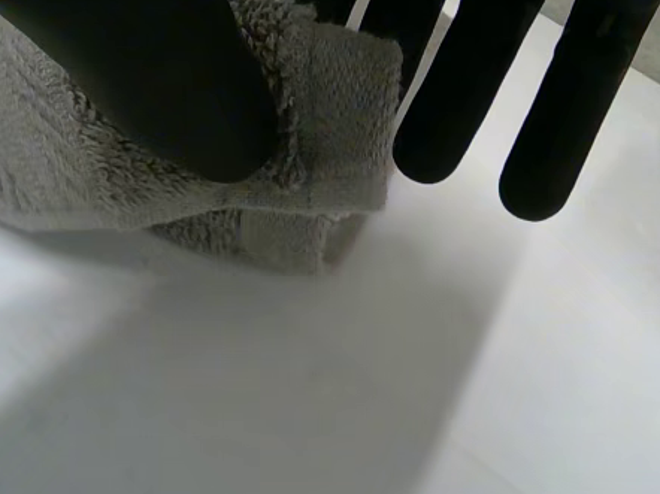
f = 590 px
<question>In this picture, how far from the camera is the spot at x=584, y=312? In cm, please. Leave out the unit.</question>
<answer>20</answer>
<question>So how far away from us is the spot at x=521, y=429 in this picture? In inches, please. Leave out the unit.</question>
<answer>6</answer>
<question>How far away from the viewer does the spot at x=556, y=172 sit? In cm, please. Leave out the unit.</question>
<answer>11</answer>
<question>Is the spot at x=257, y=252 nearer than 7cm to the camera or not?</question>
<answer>No</answer>
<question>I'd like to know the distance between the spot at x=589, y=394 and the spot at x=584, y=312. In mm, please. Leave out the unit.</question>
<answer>36</answer>
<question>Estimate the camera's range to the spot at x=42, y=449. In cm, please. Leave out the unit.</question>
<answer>11</answer>
